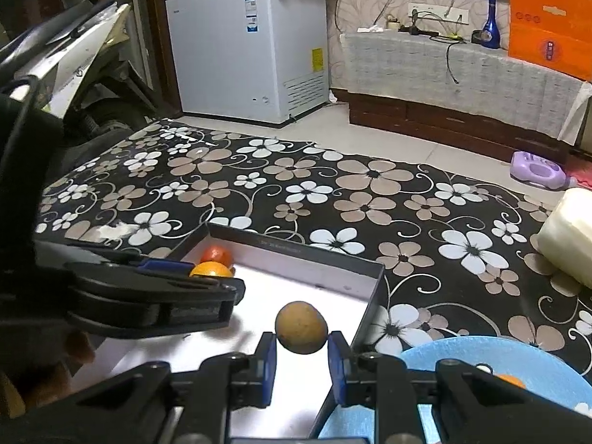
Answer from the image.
**which way does the blue plate at 551,381 need to move to get to the matte brown kiwi at 301,326? left or right?**
left

**For grasp planning: is the width of the matte brown kiwi at 301,326 less than 0.01 m?**
no

